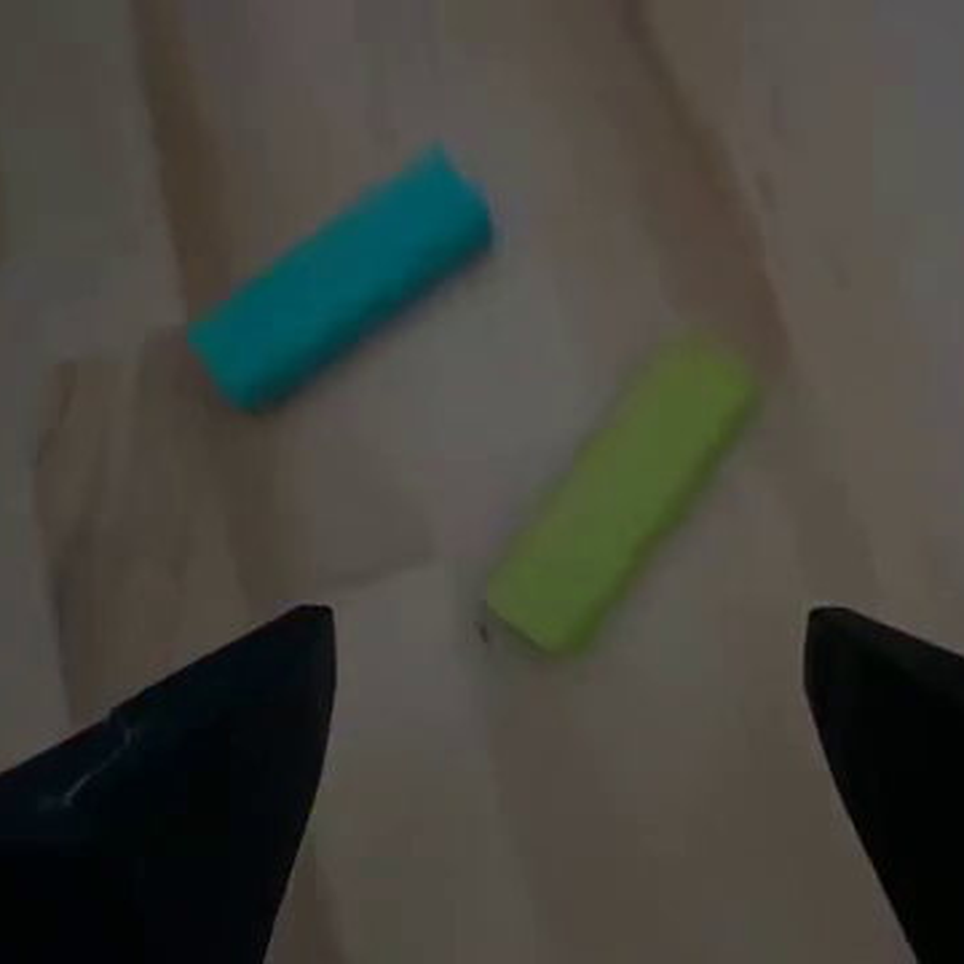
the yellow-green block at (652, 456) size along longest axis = 0.077 m
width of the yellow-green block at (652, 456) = 0.025 m
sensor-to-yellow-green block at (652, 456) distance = 0.191 m
